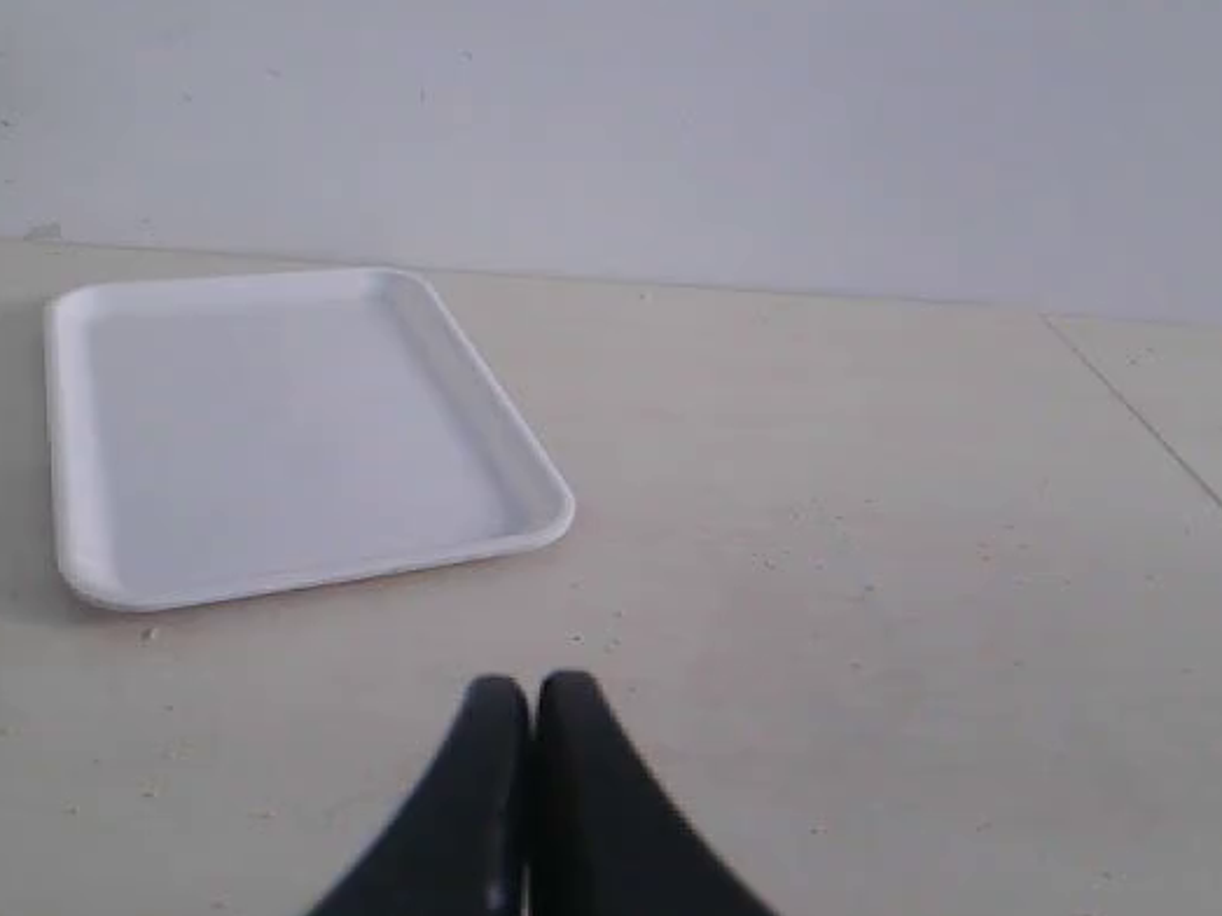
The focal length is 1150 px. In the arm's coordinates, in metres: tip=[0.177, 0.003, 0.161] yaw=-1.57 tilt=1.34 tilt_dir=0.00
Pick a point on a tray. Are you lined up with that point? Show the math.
Tray: pixel (276, 433)
Going straight down, the gripper lands: below the image
Gap right in the image ~ -0.104 m
Gap up in the image ~ 0.349 m
Image right, in the arm's axes = (cos(yaw), sin(yaw)) = (cos(-1.57), sin(-1.57)) = (0.001, -1.000)
Image up, in the arm's axes = (-sin(yaw), cos(yaw)) = (1.000, 0.001)
Move = gap right * image right + gap up * image up = -0.104 * (0.001, -1.000) + 0.349 * (1.000, 0.001) = (0.349, 0.104) m
Goal = tip + move = (0.177, 0.003) + (0.349, 0.104) = (0.526, 0.107) m
Length of the move = sqrt(0.349**2 + 0.104**2) = 0.364 m
Lined up (within 0.02 m)? 0.364 >= 0.02, so no
